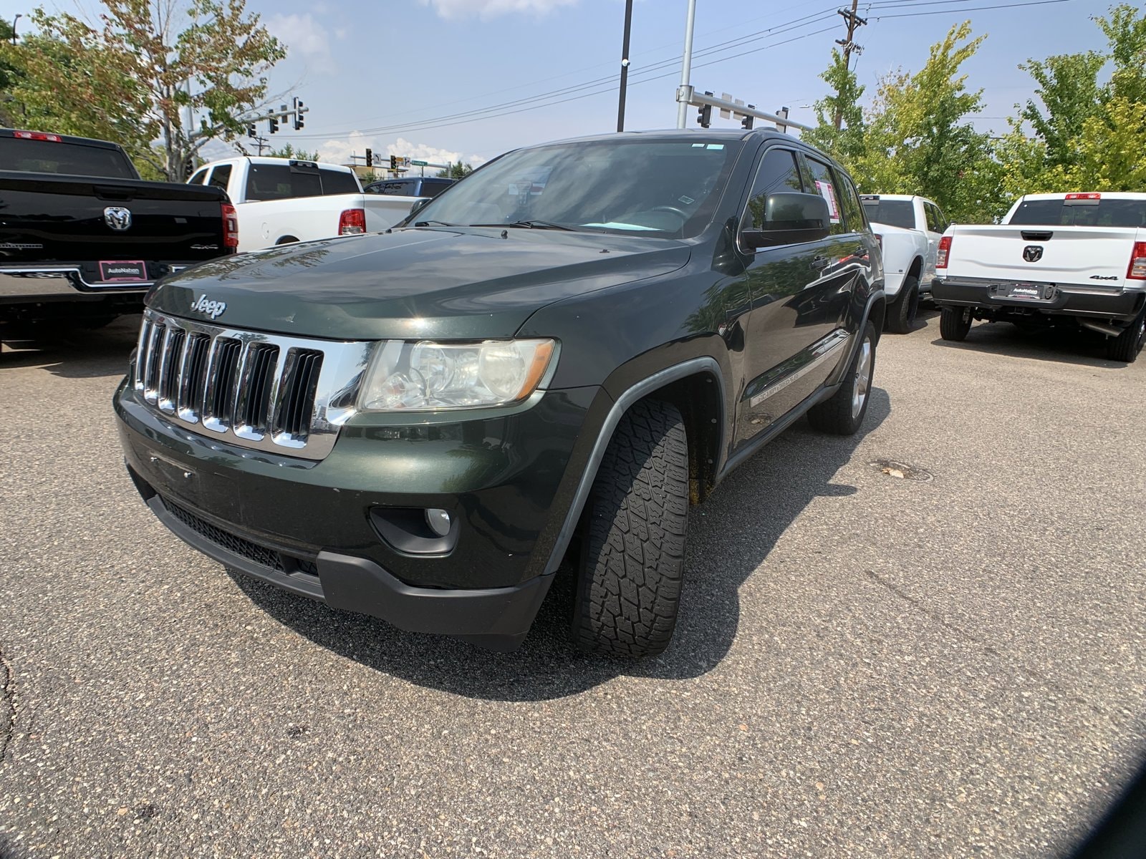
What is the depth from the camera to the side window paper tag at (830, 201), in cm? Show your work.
Opposite edges: (821, 180), (839, 223)
Physical span across the view ≈ 26.3 cm
Span in pixels = √((839 − 821)² + (223 − 180)²) = 47 px
Focal length ≈ 720 px
Depth = focal length × physical span / span in pixels = 720 × 26.3 / 47 = 402.9 cm
